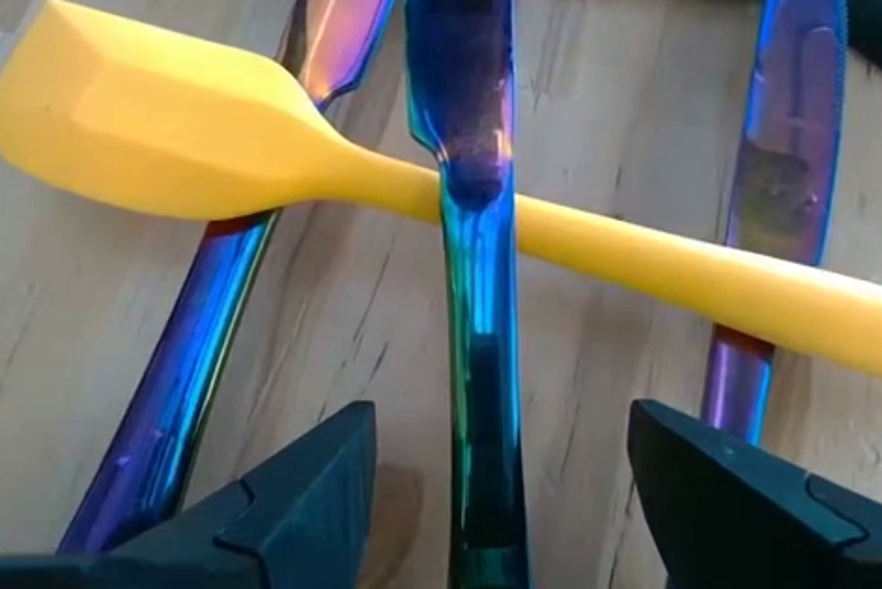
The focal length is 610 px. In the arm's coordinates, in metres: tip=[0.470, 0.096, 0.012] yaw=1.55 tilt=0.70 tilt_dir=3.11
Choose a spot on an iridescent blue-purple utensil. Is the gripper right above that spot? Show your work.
Iridescent blue-purple utensil: pixel (477, 337)
Where the gripper would land: (512, 421)
Error right in the picture ~ -0.007 m
Error up in the picture ~ 0.011 m
Picture right, in the arm's axes = (cos(yaw), sin(yaw)) = (cos(1.55), sin(1.55)) = (0.021, 1.000)
Picture up, in the arm's axes = (-sin(yaw), cos(yaw)) = (-1.000, 0.021)
Move = error right * picture right + error up * picture up = -0.007 * (0.021, 1.000) + 0.011 * (-1.000, 0.021) = (-0.011, -0.007) m
New position = tip + move = (0.470, 0.096) + (-0.011, -0.007) = (0.459, 0.089) m
Distance to move = sqrt((-0.011)**2 + (-0.007)**2) = 0.013 m
Lined up (within 0.02 m)? 0.013 < 0.02, so yes
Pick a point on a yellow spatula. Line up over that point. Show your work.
Yellow spatula: pixel (312, 141)
Where the gripper would land: (512, 421)
Error right in the picture ~ -0.037 m
Error up in the picture ~ 0.049 m
Picture right, in the arm's axes = (cos(yaw), sin(yaw)) = (cos(1.55), sin(1.55)) = (0.021, 1.000)
Picture up, in the arm's axes = (-sin(yaw), cos(yaw)) = (-1.000, 0.021)
Move = error right * picture right + error up * picture up = -0.037 * (0.021, 1.000) + 0.049 * (-1.000, 0.021) = (-0.050, -0.036) m
New position = tip + move = (0.470, 0.096) + (-0.050, -0.036) = (0.420, 0.060) m
Distance to move = sqrt((-0.050)**2 + (-0.036)**2) = 0.062 m
Lined up to begin with (within 0.02 m)? 0.062 >= 0.02, so no
